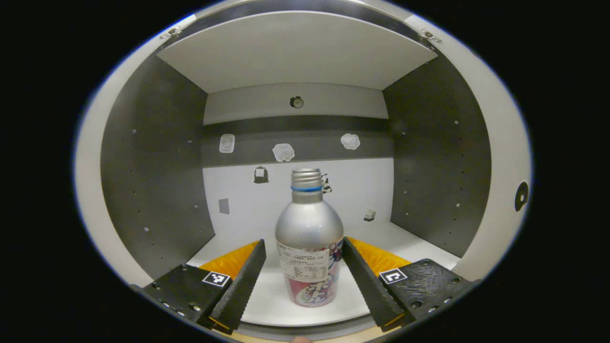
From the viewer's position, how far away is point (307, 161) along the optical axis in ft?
1.069

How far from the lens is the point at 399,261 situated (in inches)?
3.25

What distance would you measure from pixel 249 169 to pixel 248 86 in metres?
0.233

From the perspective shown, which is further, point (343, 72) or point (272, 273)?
point (343, 72)

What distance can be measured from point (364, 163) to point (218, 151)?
340mm

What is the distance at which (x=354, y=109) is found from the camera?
32.8cm

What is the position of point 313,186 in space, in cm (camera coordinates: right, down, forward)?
(0.7, 1.0, 11.2)

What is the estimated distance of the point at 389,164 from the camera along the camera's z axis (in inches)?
13.73

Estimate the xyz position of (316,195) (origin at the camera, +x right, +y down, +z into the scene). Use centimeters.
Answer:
(0.9, 1.8, 11.4)

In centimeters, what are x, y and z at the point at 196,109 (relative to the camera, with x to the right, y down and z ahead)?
(-24.4, -16.6, 25.0)

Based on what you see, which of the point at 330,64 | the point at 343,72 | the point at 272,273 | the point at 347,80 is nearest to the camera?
the point at 272,273

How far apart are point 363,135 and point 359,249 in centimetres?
30.0

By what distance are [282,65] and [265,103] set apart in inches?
4.34

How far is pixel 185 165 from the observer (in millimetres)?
235

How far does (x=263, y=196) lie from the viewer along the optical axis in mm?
322

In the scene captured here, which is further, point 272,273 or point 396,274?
point 272,273

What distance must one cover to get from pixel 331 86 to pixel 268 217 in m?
0.392

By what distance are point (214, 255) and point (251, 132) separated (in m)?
0.313

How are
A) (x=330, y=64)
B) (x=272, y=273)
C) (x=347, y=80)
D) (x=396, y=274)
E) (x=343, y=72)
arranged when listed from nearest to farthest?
(x=396, y=274) < (x=272, y=273) < (x=330, y=64) < (x=343, y=72) < (x=347, y=80)

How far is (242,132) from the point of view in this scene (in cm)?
30.5

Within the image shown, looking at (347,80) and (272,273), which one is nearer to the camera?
(272,273)

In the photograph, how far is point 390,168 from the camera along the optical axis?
35.0cm

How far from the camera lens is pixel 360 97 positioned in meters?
0.327
